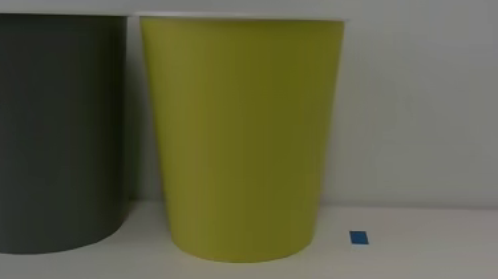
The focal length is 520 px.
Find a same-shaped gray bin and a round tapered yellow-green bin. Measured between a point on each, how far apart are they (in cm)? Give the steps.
Same-shaped gray bin: at (41, 122), depth ≈ 46.9 cm
Round tapered yellow-green bin: at (241, 132), depth ≈ 45.6 cm
Gap in the image plane ≈ 18.2 cm
Depth gap = 46.9 − 45.6 = 1.3 cm
Total distance = √(gap in the image plane² + depth gap²) = √(18.2² + 1.3²) = 18.2 cm
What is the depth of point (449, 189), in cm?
68.2
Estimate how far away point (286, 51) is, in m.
0.430
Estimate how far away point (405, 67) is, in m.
0.622
